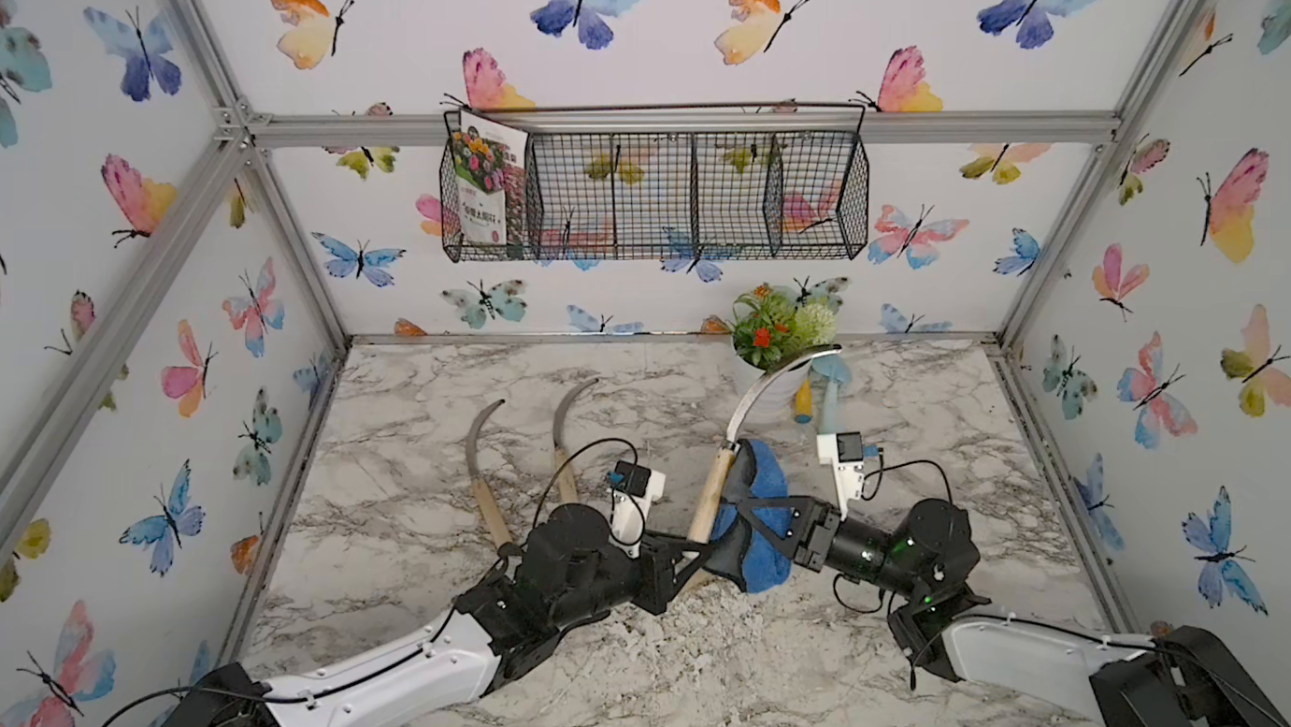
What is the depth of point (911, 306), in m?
1.21
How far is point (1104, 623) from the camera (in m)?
0.93
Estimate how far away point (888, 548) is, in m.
0.69
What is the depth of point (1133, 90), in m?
0.91
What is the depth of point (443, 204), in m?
0.91
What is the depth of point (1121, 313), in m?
0.98
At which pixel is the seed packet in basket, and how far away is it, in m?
(488, 156), 0.892 m
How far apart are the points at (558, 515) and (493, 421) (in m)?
0.52
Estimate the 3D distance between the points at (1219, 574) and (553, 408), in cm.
89.3
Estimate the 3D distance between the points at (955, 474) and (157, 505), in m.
1.07
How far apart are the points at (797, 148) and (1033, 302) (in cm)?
53.3
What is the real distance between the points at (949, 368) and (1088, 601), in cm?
41.9
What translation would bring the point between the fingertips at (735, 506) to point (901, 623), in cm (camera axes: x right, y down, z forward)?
15.2, 10.3, -7.4
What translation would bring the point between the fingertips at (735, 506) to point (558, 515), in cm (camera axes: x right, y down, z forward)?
-17.6, -1.1, -12.8
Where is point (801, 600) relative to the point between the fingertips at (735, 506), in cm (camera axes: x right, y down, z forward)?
11.1, 14.8, 17.2
